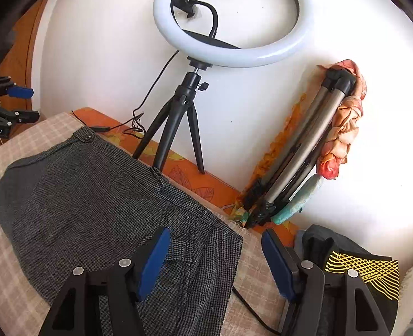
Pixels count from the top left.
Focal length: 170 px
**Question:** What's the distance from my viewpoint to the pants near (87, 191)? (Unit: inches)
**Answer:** 8.5 inches.

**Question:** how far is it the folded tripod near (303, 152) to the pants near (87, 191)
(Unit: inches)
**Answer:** 12.6 inches.

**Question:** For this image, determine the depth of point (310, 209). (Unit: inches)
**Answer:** 11.8 inches.

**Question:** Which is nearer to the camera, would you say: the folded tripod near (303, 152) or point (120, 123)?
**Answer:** The folded tripod near (303, 152).

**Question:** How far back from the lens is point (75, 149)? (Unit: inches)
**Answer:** 10.1 inches.

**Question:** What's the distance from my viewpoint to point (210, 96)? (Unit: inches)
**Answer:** 11.9 inches.

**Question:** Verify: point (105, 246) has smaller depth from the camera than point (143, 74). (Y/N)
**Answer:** Y.

